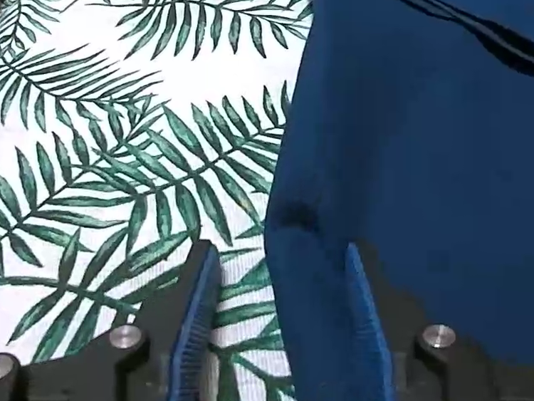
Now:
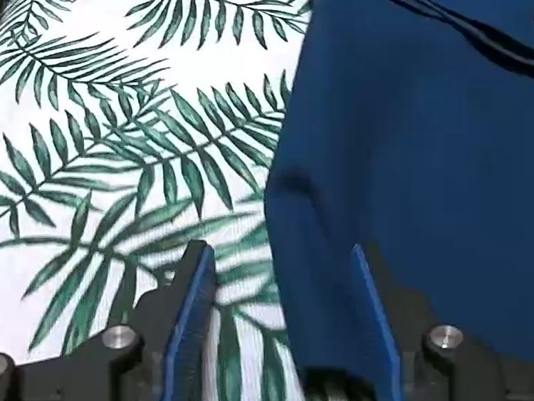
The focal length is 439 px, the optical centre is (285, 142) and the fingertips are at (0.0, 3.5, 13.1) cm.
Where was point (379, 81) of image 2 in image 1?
[388, 93]
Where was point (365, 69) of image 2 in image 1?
[372, 80]
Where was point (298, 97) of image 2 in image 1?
[300, 115]
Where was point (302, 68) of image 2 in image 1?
[303, 77]
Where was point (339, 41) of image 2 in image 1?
[343, 50]
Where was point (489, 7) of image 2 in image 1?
[500, 5]
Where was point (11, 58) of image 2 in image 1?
out of view
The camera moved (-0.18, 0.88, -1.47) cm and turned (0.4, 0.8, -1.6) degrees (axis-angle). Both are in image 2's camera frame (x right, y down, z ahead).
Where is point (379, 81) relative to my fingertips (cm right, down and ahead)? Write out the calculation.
In image 1: (388, 93)
Lens distortion: small
Corrected for the turn = (388, 93) rotated by (-0.4, -0.8, 1.6) degrees = (383, 99)
Parallax in y = 99 − 81 = 18 px
Pixels from centre = 99 − 142 = -43 px
Depth = (focal length × move down − pixels from centre × move ahead) / parallax = (439 × 0.88 − (-43) × (-1.47)) / 18 = (386.32 − 63.21) / 18 = 323.11 / 18 = 18.0 cm
Right of the camera = (x − centre x) × depth / focal length = (379 − 285) × 18.0 / 439 = 3.9 cm
Down from the camera = (y − centre y) × depth / focal length = (81 − 142) × 18.0 / 439 = -2.5 cm
Offset = (right, down, depth) − fingertips = (3.9, -2.5, 18.0) − (0.0, 3.5, 13.1) = (3.9, -6.0, 4.9) cm
Between the fingers? no
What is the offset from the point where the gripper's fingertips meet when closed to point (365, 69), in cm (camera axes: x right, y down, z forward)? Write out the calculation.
In image 1: (372, 80)
Lens distortion: small
Corrected for the turn = (372, 80) rotated by (-0.4, -0.8, 1.6) degrees = (367, 86)
Parallax in y = 86 − 69 = 17 px
Pixels from centre = 86 − 142 = -56 px
Depth = (focal length × move down − pixels from centre × move ahead) / parallax = (439 × 0.88 − (-56) × (-1.47)) / 17 = (386.32 − 82.32) / 17 = 304 / 17 = 17.9 cm
Right of the camera = (x − centre x) × depth / focal length = (365 − 285) × 17.9 / 439 = 3.3 cm
Down from the camera = (y − centre y) × depth / focal length = (69 − 142) × 17.9 / 439 = -3.0 cm
Offset = (right, down, depth) − fingertips = (3.3, -3.0, 17.9) − (0.0, 3.5, 13.1) = (3.3, -6.5, 4.8) cm
Between the fingers? no
